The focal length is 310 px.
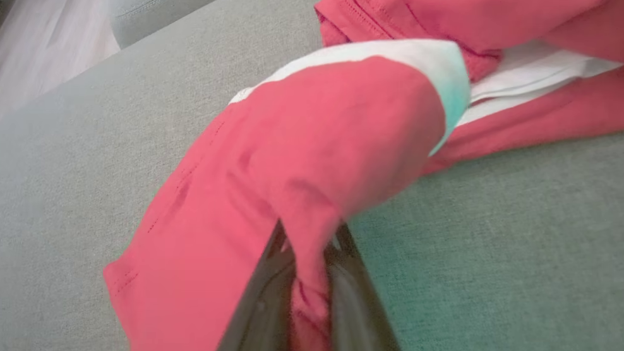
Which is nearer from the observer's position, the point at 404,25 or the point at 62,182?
the point at 404,25

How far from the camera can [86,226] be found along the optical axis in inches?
9.72

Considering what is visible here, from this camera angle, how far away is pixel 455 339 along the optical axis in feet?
0.470

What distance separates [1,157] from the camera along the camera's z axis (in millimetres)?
367

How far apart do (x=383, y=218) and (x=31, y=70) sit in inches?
78.11

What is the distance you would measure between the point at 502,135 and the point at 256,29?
22.2 centimetres

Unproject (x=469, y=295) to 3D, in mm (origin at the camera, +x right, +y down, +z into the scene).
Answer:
(76, 58, 148)

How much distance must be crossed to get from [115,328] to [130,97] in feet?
0.703

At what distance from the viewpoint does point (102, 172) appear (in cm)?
26.7

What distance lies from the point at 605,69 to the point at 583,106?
0.023 m

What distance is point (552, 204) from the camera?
0.150 m

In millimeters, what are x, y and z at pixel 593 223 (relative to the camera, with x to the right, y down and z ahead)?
(131, 22, 142)

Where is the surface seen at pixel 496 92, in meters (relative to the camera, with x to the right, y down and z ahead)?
(0.096, -0.043, 0.163)

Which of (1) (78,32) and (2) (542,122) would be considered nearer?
(2) (542,122)

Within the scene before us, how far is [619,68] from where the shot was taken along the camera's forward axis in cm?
15.3

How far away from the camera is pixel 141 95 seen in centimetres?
30.0

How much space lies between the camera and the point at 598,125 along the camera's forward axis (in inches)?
5.90

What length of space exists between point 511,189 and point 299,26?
200 mm

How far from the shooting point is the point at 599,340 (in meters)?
0.127

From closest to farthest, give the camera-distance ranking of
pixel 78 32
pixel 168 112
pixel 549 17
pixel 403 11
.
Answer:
pixel 549 17
pixel 403 11
pixel 168 112
pixel 78 32

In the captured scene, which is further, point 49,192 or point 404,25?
point 49,192

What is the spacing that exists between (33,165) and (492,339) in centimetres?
43.2

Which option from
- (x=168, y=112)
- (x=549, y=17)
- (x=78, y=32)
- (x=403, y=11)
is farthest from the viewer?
(x=78, y=32)
